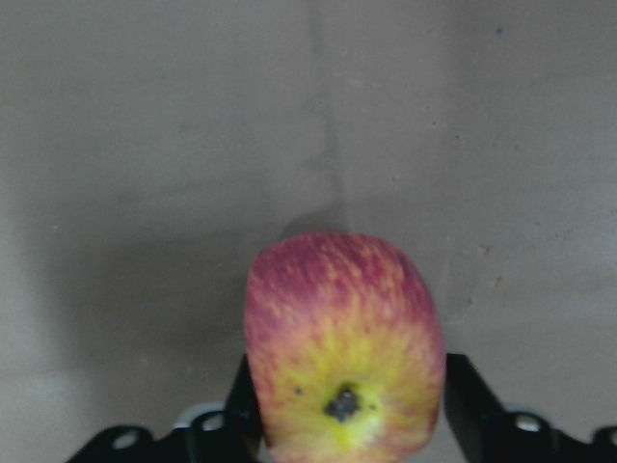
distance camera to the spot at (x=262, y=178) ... 6.2 inches
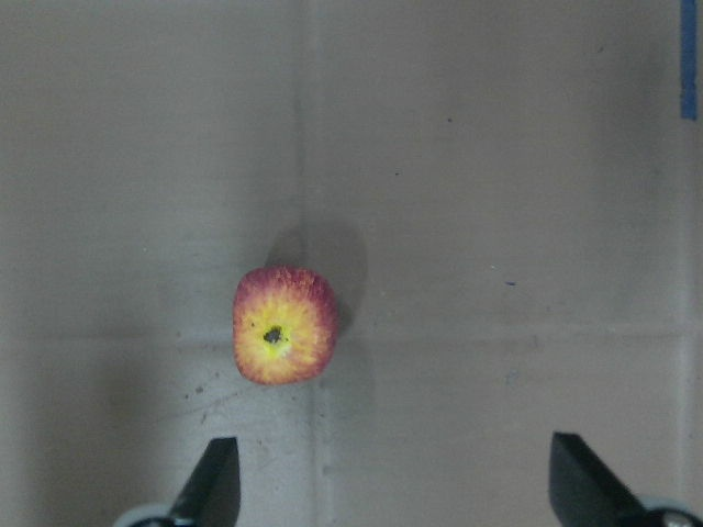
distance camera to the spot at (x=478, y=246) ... 12.9 inches
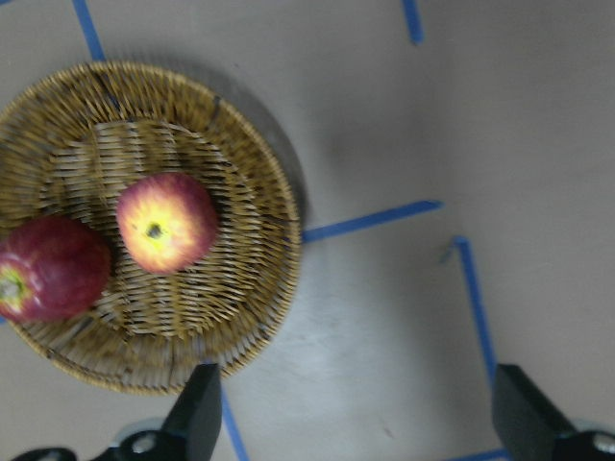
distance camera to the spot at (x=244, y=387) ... 15.4 inches
